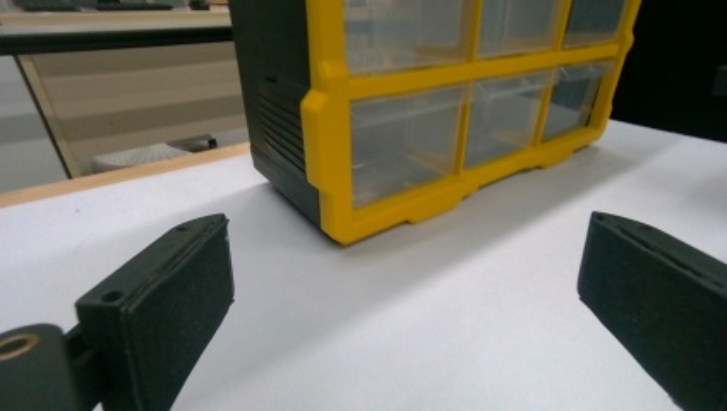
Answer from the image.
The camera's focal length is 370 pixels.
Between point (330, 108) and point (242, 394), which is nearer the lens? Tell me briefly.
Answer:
I'd say point (242, 394).
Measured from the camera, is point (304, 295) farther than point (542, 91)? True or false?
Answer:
false
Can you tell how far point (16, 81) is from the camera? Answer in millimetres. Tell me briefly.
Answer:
Close to 1031 millimeters.
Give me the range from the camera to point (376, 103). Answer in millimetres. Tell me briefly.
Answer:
It's roughly 240 millimeters from the lens.
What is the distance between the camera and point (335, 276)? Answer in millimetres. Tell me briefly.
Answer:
248 millimeters.
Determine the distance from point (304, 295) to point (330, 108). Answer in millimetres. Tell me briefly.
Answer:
The distance is about 115 millimeters.
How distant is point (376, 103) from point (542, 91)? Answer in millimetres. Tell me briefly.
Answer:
Looks like 211 millimeters.
